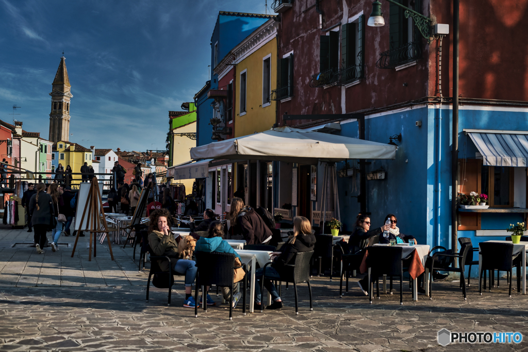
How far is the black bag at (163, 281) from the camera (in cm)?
766.4
